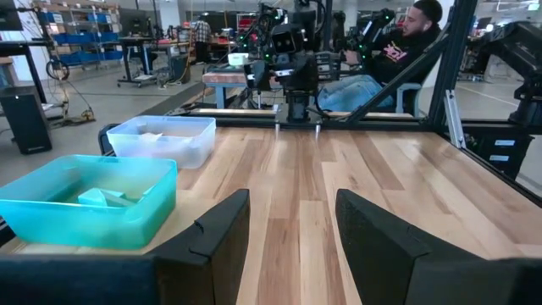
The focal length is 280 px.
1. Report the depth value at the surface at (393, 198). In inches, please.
17.1 inches
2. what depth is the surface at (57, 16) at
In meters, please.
3.866 meters
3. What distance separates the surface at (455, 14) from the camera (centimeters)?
61.7 centimeters
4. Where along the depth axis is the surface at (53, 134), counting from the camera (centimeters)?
313.3 centimeters
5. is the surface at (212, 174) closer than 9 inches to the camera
Nope
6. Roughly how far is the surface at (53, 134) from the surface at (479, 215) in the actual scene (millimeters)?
3953 millimeters
